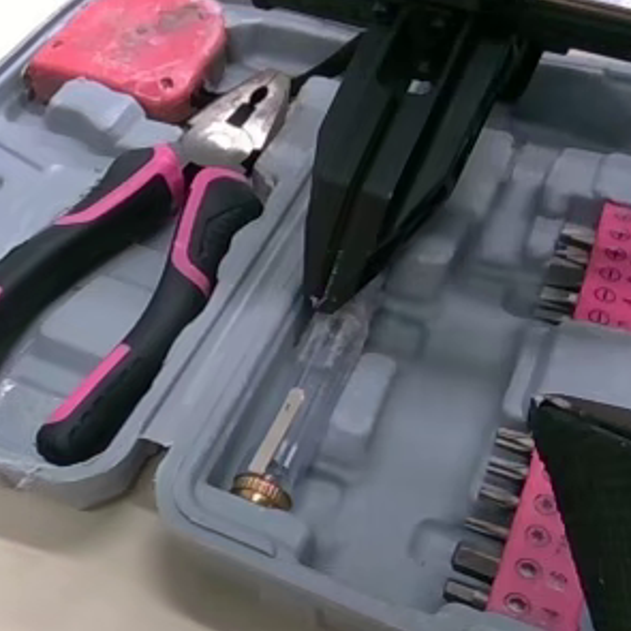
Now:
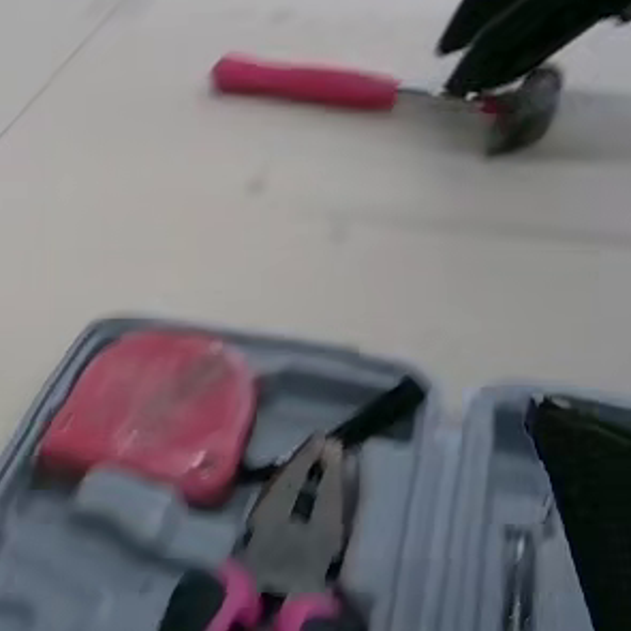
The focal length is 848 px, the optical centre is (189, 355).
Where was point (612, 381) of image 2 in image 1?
hidden
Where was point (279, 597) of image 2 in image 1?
[198, 169]
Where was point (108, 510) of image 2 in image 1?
[74, 108]
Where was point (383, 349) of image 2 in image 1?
hidden
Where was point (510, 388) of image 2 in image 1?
hidden
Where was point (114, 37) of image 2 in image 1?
out of view
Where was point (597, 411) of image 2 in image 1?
on the gripper
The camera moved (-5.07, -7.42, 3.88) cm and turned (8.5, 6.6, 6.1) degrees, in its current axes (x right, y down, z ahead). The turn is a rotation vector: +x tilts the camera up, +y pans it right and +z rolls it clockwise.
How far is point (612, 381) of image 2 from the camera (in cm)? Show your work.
In image 1: hidden, so can't triangulate
Depth by eye ≈ 25.2 cm
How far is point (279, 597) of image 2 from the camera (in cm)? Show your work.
In image 1: (198, 169)
Lens distortion: small
With the camera's turn undone = (198, 169) rotated by (-8.5, -6.6, -6.1) degrees = (88, 302)
Shift in y = 302 − 597 = -295 px
Pixels from centre = 302 − 355 = -53 px
Depth = (focal length × move down − pixels from centre × move ahead) ÷ shift = (848 × (-7.42) − (-53) × 3.88) ÷ (-295) = (-6292.16 − (-205.64)) ÷ (-295) = -6086.52 ÷ (-295) = 20.6 cm
